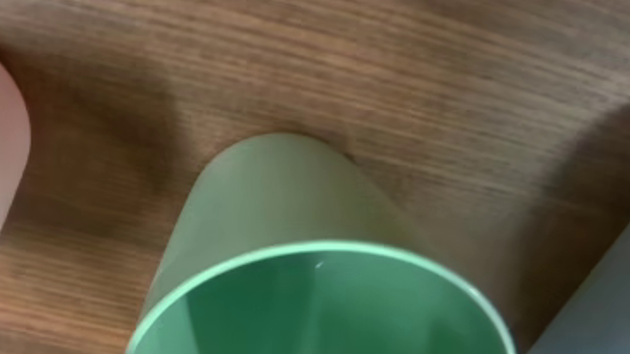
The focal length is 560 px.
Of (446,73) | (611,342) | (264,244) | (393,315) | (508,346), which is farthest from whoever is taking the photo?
(611,342)

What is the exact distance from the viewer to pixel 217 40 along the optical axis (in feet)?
0.532

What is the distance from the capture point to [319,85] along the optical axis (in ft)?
0.565

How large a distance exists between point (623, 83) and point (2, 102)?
185 millimetres

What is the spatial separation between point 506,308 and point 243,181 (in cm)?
13.3

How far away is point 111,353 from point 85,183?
70mm

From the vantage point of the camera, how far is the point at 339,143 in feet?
0.594

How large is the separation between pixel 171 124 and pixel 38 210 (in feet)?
0.175

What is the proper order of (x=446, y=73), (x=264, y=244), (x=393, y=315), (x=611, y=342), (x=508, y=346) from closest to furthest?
(x=264, y=244) → (x=508, y=346) → (x=393, y=315) → (x=446, y=73) → (x=611, y=342)

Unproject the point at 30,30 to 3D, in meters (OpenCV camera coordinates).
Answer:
(-0.081, -0.042, 0.152)

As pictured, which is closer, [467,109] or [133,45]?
[133,45]

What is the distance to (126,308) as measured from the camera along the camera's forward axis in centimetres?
19.2

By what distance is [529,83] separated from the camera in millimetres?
183

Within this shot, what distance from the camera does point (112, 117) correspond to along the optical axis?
0.166 metres

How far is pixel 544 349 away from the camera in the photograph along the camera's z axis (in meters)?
0.220

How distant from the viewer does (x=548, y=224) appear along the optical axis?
20.5 cm

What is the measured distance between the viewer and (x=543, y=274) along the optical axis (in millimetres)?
213

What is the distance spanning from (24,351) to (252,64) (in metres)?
0.135

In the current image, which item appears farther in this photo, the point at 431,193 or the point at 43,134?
the point at 431,193

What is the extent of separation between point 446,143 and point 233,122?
6.9cm

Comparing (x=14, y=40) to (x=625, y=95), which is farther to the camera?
(x=625, y=95)

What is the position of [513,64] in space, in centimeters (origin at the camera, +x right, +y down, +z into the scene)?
(6.0, -3.4, 18.0)

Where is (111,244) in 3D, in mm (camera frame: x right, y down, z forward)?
(-69, 23, 182)
